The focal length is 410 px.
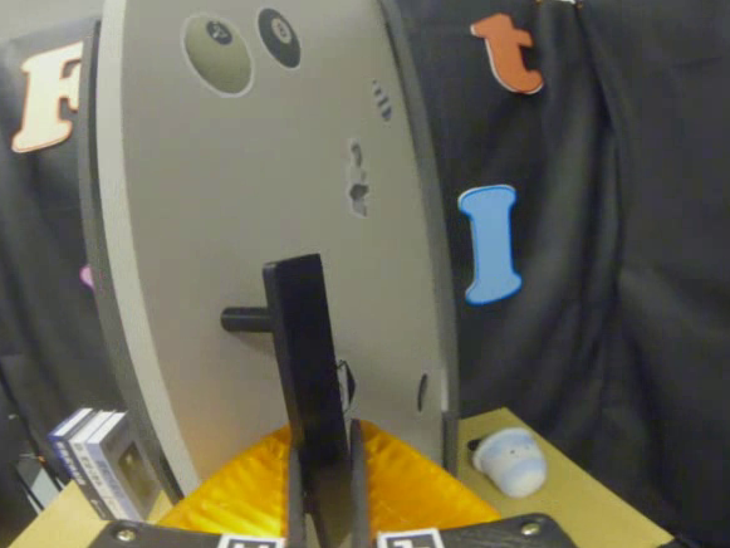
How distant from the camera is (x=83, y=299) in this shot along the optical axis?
1.901 feet

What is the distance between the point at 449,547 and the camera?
0.212ft

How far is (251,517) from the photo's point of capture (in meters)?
0.08

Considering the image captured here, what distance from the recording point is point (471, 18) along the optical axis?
0.41 m

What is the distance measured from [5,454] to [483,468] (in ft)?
3.25

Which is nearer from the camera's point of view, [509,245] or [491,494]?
[491,494]

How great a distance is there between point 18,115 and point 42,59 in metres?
0.13

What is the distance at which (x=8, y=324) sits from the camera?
556 millimetres

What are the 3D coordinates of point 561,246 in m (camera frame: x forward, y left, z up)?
(0.465, -0.241, 0.036)

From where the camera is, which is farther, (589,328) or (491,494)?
(589,328)

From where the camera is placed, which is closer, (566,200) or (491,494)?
(491,494)

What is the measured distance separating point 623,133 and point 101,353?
35.30 inches

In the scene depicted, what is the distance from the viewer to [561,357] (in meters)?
0.49

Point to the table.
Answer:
(584, 513)

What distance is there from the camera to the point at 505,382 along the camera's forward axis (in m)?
0.48

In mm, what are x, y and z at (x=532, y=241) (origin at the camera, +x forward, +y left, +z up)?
(461, -199, 42)

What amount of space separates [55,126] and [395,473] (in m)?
0.77

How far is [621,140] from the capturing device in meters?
0.44

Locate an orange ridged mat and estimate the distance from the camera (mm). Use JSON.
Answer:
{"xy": [258, 494], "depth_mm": 89}

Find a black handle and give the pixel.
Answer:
(305, 389)
